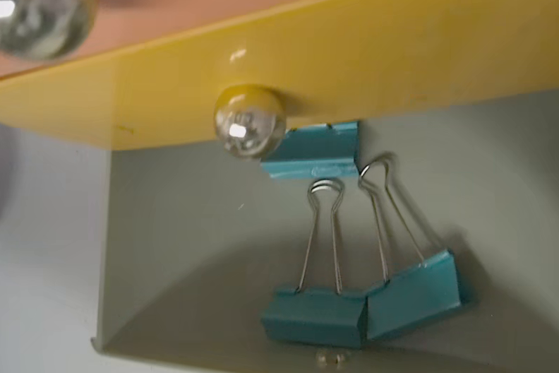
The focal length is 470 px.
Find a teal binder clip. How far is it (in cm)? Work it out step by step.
Position in the image: (423, 295)
Endpoints: (360, 177), (424, 324)
Size in pixels = √((424 - 360)² + (324 - 177)²) = 160 px
Physical size ≈ 7.3 cm
Depth = focal length × physical size / size in pixels = 470 × 7.3 / 160 = 21.4 cm
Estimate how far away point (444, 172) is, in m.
0.226
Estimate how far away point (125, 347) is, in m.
0.220
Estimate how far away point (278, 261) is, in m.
0.259
